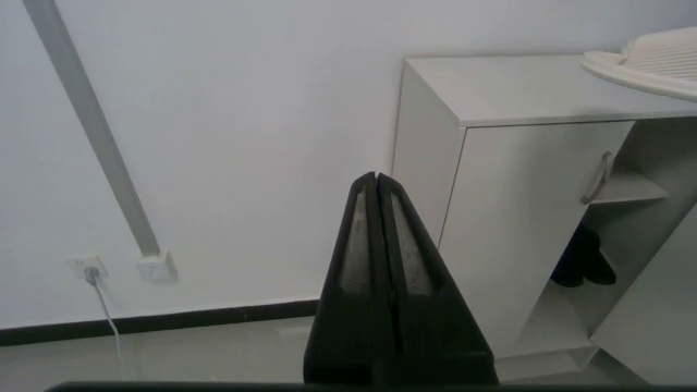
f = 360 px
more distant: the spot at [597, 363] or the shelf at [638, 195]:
the spot at [597, 363]
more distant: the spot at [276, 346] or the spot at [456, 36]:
the spot at [276, 346]
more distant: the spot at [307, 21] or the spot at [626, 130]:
the spot at [307, 21]
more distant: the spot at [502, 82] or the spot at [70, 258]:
the spot at [70, 258]
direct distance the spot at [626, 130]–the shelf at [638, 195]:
23.6 cm
